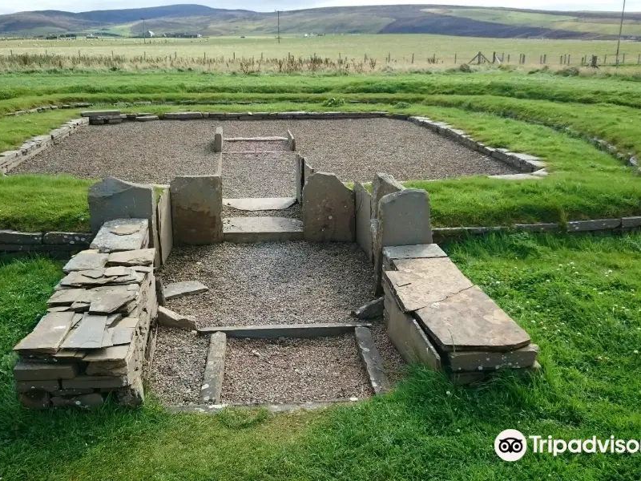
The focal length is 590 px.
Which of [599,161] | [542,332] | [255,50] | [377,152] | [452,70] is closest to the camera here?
[542,332]

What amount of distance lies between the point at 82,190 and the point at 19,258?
2.05m

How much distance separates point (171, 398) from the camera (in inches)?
197

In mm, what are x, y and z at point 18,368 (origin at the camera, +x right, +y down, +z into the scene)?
(-2167, 916, 4219)

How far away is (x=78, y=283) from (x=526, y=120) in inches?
596

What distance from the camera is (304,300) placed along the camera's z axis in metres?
7.01

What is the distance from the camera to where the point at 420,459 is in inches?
155

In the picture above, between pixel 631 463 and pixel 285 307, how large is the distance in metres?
3.89

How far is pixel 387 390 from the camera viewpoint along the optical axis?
509 cm

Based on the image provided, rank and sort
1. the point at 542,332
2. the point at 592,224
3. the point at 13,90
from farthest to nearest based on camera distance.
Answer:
the point at 13,90, the point at 592,224, the point at 542,332

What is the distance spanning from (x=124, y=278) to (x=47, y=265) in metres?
2.33

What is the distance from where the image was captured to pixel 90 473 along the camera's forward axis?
3845 mm

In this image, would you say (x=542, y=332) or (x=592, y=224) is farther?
(x=592, y=224)

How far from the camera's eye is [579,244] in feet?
26.0

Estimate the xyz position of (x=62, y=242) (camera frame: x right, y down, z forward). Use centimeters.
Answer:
(-330, 3, 753)

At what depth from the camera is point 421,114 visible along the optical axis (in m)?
19.3

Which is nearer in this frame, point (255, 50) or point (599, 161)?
point (599, 161)

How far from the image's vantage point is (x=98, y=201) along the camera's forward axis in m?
6.93

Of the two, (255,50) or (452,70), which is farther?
(255,50)

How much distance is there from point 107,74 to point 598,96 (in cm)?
2234

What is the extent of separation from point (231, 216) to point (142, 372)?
472 centimetres

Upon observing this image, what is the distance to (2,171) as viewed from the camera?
37.1ft

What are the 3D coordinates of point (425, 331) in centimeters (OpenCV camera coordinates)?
(90, 77, 504)
